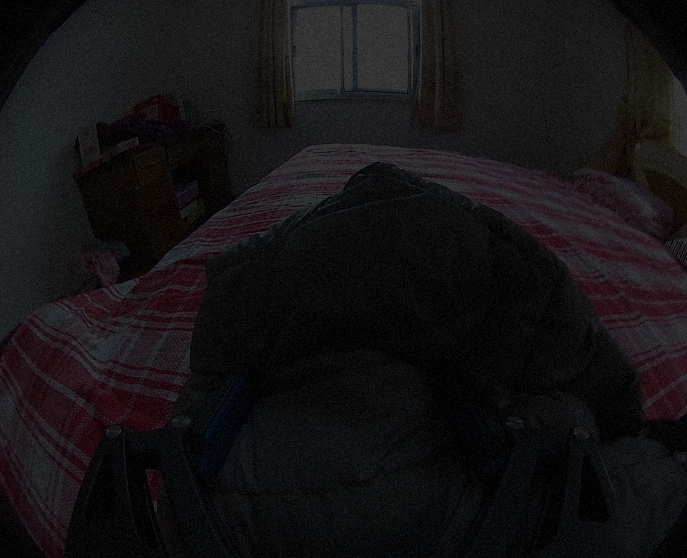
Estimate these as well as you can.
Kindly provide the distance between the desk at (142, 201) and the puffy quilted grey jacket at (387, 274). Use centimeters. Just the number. 149.0
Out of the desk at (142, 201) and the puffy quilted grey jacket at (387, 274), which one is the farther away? desk
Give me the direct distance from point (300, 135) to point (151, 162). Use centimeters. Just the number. 119.3
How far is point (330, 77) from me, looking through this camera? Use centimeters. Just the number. 156.1
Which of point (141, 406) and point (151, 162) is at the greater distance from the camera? point (151, 162)
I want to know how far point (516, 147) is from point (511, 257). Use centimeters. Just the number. 242.3
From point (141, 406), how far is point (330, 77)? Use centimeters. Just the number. 229.8
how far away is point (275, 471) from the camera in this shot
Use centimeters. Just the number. 7.2
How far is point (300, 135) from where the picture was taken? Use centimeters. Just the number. 180.1
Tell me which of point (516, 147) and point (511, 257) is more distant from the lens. point (516, 147)
